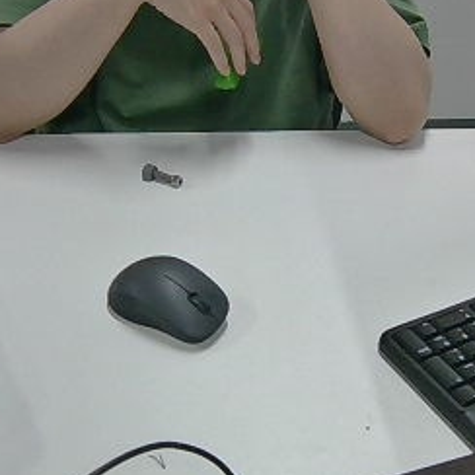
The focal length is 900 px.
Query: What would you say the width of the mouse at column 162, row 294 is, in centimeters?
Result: ~6.3 cm
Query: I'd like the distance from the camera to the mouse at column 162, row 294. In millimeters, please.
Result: ~732 mm
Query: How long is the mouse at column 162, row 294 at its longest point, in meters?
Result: ~0.100 m
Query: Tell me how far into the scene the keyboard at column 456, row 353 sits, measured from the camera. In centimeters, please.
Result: ~71.0 cm
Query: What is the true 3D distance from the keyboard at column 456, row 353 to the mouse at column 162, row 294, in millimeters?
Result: ~241 mm
